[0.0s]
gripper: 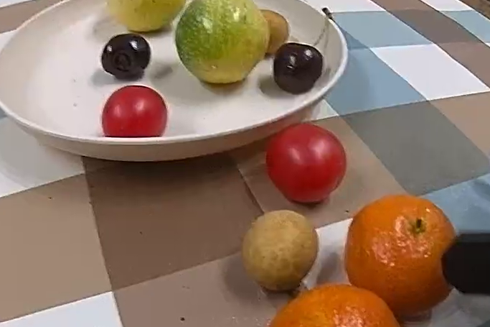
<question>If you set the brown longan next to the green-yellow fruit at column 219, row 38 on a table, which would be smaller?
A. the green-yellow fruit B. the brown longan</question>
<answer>B</answer>
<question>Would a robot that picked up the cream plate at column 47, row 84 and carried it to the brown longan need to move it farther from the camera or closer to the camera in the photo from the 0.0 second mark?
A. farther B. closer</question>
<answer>B</answer>
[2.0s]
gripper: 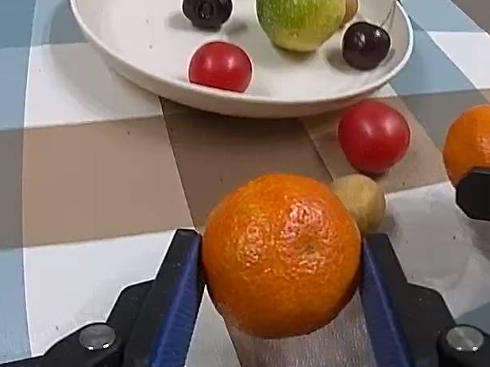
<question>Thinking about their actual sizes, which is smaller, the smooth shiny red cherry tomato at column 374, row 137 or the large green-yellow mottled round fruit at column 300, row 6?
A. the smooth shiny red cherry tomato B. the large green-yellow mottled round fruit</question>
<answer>A</answer>
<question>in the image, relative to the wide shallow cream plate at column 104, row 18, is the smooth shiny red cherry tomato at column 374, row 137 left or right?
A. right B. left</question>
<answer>A</answer>
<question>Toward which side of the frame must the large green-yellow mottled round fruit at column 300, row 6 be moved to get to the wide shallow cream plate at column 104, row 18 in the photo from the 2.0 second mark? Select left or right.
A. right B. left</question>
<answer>B</answer>
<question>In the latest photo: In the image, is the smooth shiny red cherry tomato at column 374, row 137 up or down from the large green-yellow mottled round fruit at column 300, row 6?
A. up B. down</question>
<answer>B</answer>
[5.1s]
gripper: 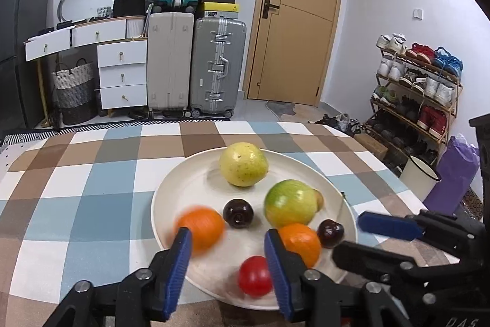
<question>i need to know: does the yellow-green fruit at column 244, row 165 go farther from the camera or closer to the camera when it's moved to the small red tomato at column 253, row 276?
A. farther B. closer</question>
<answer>B</answer>
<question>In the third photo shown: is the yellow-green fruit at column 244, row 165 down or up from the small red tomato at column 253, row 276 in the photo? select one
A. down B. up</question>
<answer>B</answer>
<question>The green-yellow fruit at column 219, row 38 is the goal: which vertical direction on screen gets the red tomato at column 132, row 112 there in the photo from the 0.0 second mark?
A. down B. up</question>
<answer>B</answer>
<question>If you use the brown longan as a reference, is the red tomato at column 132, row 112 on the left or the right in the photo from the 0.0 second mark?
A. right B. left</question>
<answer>B</answer>
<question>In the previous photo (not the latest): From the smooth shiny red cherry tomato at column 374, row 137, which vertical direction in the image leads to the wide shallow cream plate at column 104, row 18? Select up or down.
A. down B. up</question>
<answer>B</answer>
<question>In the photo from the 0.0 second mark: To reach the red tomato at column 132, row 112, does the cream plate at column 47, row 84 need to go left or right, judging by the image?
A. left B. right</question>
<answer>B</answer>
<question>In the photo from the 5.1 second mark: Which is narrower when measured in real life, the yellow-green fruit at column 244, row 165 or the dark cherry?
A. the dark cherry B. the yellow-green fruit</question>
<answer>A</answer>
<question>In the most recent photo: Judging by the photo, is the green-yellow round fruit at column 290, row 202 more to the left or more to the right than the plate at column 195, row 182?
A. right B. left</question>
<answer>A</answer>
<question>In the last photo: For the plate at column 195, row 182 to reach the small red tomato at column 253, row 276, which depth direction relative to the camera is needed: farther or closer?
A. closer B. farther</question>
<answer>A</answer>
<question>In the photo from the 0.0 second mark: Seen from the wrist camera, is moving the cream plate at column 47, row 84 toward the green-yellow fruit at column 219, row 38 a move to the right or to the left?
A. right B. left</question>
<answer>A</answer>
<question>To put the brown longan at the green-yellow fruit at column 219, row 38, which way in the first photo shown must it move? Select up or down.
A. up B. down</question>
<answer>A</answer>
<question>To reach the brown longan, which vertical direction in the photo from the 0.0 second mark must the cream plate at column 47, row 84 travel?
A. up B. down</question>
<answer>B</answer>
